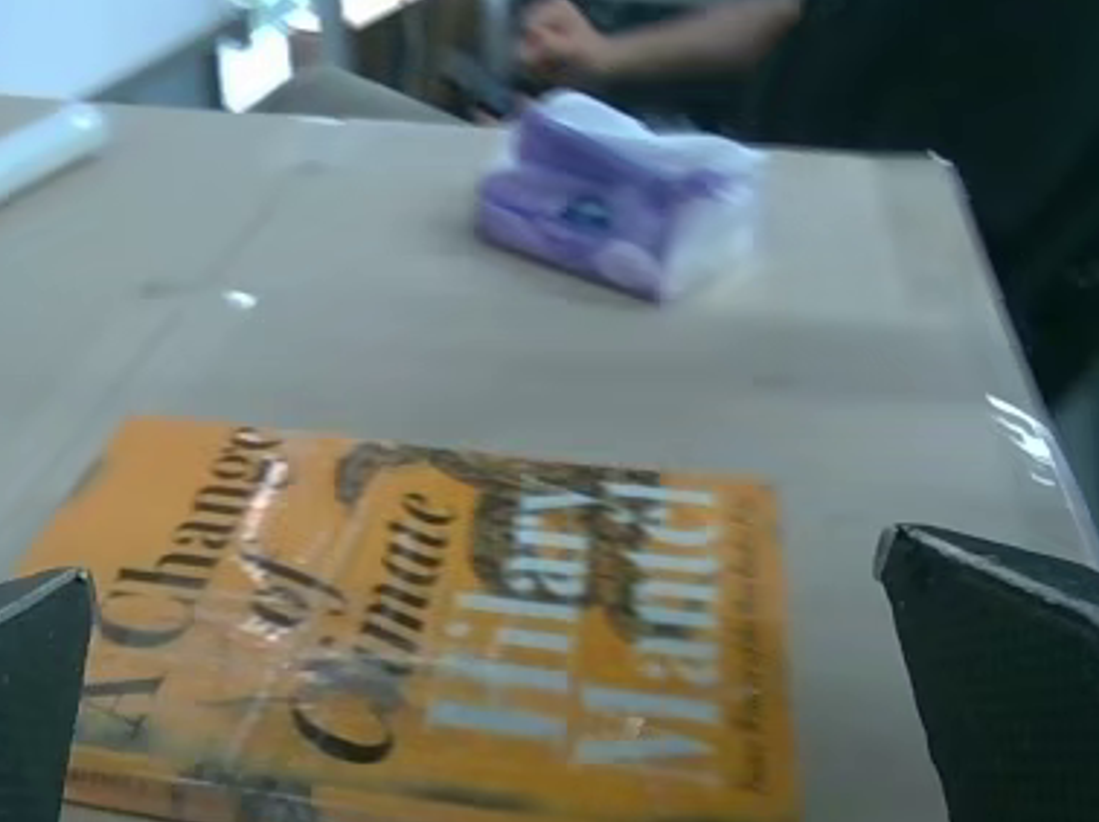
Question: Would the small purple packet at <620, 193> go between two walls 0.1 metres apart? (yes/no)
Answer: Yes

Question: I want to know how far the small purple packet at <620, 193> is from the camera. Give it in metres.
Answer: That's 0.528 metres.

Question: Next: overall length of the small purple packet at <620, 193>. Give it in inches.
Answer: I'd put the small purple packet at <620, 193> at 5.2 inches.

